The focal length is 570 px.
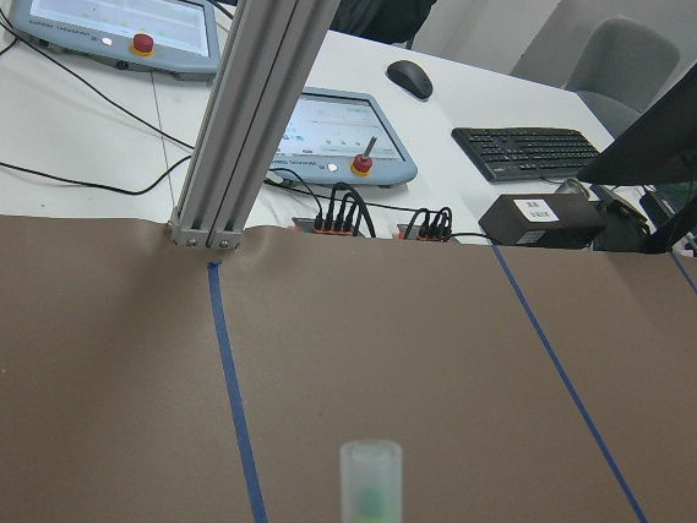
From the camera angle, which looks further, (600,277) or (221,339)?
(600,277)

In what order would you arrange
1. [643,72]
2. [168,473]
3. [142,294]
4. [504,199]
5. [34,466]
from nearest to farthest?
1. [34,466]
2. [168,473]
3. [142,294]
4. [504,199]
5. [643,72]

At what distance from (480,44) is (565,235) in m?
1.608

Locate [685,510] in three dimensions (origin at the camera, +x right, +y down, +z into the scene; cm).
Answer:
(36.1, 26.7, 61.4)

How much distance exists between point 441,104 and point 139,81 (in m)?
0.638

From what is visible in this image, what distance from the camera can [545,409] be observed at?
0.621m

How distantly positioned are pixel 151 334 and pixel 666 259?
2.814 ft

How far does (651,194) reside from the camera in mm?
1282

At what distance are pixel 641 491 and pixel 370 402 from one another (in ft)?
1.040

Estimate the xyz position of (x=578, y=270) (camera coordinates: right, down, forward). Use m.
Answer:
(0.331, 0.012, 0.828)

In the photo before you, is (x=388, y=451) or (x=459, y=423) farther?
(x=459, y=423)

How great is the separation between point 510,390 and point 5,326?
0.486 meters

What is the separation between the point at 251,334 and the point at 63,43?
1.843 feet

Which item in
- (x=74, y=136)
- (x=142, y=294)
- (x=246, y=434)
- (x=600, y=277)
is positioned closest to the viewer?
(x=246, y=434)

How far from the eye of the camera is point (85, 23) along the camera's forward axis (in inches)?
33.06

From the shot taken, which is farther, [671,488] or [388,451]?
[671,488]

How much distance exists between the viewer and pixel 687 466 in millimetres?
660

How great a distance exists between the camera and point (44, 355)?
0.430m

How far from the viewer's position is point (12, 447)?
381 millimetres

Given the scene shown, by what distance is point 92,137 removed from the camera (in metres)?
0.742

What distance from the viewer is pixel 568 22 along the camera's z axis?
84.78 inches

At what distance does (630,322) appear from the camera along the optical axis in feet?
2.614

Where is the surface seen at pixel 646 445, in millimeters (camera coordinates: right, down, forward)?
(339, 209, 653)
